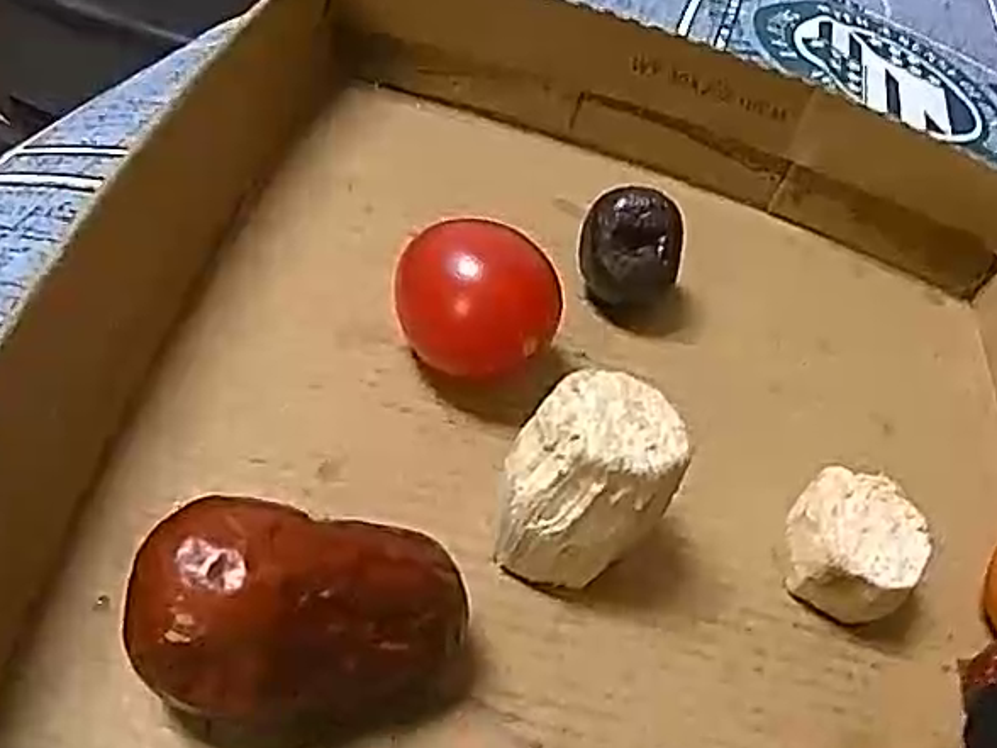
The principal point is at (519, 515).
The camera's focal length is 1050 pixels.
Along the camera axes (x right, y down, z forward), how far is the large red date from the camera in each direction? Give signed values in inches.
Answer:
[-1.2, 0.5, 5.2]
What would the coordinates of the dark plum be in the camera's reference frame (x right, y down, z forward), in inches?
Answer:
[0.9, -2.3, 8.4]
